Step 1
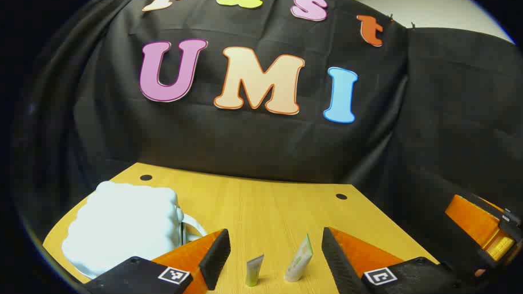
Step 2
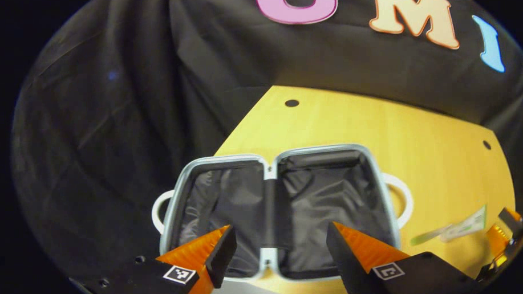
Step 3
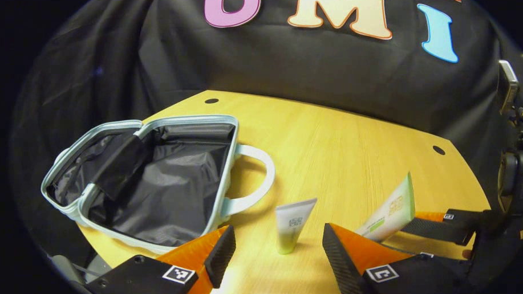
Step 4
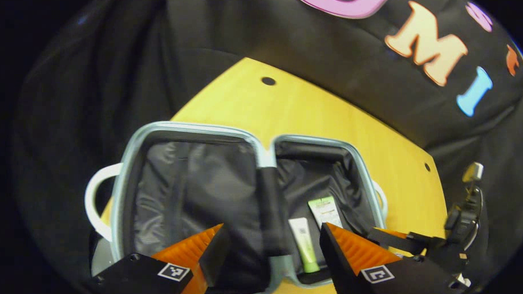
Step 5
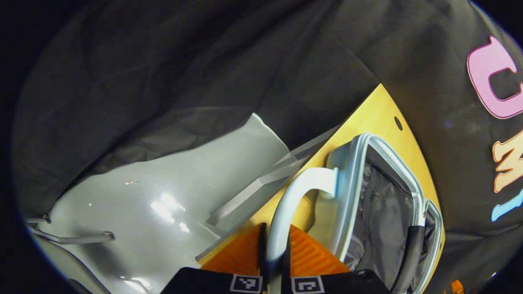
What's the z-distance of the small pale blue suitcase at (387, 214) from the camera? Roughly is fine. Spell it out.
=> nineteen centimetres
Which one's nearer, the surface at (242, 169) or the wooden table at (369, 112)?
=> the wooden table at (369, 112)
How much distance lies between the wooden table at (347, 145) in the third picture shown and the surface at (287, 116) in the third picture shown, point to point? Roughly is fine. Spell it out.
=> twenty-two centimetres
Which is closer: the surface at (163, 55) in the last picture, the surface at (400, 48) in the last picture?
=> the surface at (163, 55) in the last picture
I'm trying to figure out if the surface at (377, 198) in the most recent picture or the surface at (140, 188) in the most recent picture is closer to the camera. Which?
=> the surface at (377, 198) in the most recent picture
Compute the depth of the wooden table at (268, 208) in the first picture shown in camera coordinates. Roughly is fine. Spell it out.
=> sixty-three centimetres
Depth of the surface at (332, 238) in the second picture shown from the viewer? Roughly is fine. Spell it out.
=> twelve centimetres
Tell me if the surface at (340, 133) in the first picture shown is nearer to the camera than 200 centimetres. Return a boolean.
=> true
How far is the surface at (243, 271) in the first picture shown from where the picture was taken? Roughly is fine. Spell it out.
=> thirty-five centimetres
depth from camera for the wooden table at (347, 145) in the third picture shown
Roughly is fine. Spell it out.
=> forty-one centimetres
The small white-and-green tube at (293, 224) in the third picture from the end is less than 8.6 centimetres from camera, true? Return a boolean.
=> false
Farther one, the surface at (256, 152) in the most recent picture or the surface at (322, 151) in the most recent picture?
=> the surface at (256, 152) in the most recent picture
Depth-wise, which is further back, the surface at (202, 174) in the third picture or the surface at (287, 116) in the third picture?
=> the surface at (287, 116) in the third picture
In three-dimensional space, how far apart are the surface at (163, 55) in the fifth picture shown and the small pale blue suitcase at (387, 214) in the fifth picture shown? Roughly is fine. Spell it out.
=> fifty-two centimetres
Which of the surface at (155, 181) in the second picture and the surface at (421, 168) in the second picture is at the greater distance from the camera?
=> the surface at (155, 181) in the second picture
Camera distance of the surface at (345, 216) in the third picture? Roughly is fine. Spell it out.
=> twenty-four centimetres
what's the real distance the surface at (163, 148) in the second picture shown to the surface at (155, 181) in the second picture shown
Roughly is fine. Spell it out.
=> seventeen centimetres
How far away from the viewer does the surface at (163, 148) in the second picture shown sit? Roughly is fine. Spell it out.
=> seventy-five centimetres
